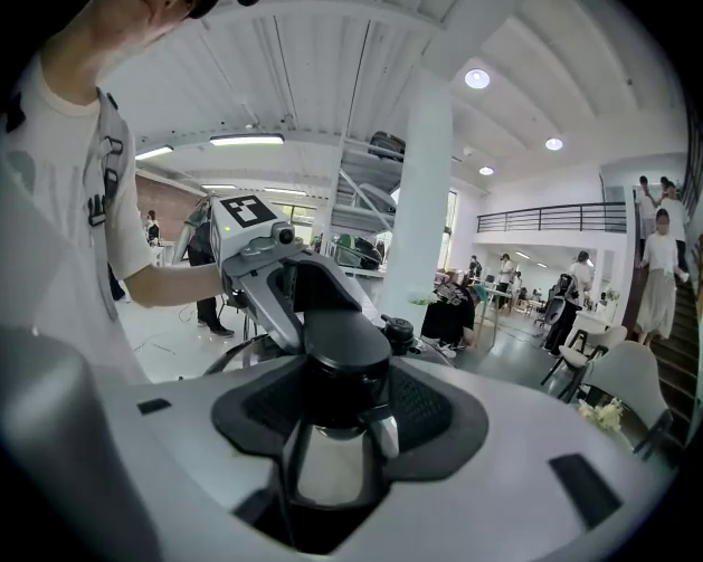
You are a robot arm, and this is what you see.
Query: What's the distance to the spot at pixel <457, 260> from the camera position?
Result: Somewhere near 19.3 ft.
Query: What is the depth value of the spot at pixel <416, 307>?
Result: Around 3.3 ft.
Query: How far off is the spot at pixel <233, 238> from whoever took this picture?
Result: Depth: 0.5 ft.
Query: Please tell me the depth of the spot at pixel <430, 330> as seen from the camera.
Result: The depth is 5.2 ft.
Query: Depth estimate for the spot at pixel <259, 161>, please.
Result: 10.6 ft.
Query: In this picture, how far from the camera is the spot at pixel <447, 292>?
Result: Depth: 4.8 ft.
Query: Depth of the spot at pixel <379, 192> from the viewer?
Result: It's 3.9 ft away.
